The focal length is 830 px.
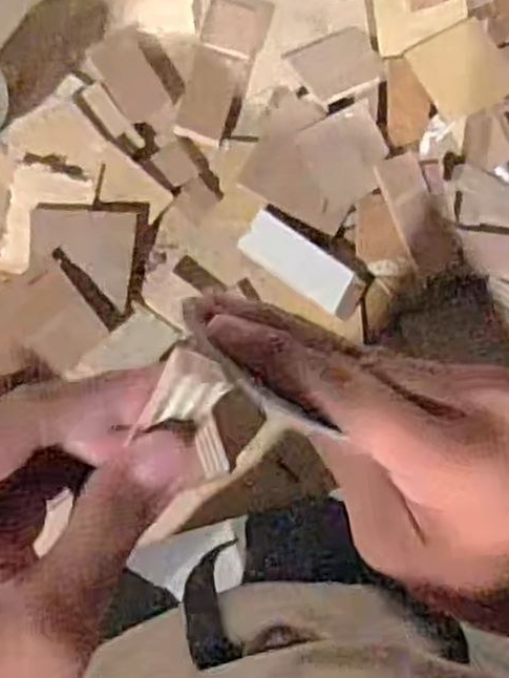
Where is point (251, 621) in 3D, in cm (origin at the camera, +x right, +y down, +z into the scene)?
(-0.2, 15.6, 46.8)

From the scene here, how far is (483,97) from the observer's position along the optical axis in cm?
71.1

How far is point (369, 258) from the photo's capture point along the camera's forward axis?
685 mm

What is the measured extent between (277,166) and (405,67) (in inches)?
5.47

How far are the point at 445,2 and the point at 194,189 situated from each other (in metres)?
0.263

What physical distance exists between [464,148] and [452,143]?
0.50 inches

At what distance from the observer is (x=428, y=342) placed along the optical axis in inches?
27.15

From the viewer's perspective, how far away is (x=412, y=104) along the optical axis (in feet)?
2.304

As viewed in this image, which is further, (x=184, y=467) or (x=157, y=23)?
(x=157, y=23)

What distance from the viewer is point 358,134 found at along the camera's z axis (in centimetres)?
68.6

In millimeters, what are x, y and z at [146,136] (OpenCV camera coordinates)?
(-90, -169, 686)

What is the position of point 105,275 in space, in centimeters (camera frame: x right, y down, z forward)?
(-12.0, -5.1, 66.1)

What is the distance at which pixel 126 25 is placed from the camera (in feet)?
2.279

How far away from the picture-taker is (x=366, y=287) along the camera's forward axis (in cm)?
68.6

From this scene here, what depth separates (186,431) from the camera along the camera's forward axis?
0.777ft

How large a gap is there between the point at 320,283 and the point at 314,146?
117mm

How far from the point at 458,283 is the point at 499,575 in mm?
454

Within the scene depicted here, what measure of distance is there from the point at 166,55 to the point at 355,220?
0.213m

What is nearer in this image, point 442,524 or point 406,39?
point 442,524

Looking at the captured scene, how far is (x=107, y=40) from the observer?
69.1 centimetres

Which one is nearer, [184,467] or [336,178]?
[184,467]
